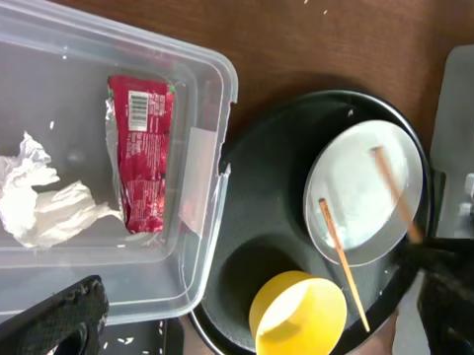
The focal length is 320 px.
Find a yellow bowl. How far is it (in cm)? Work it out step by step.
Pixel: (298, 305)
Edge pixels: (249, 313), (346, 313)
Size in the image = 346 - 249 = 97 px
True size: about 11.7 cm
Depth = focal length * true size / size in the image = 320 * 11.7 / 97 = 38.6 cm
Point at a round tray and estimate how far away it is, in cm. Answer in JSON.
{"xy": [266, 248], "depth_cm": 37.4}
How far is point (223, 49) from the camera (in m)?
0.31
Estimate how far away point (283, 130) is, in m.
0.35
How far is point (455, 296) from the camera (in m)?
0.08
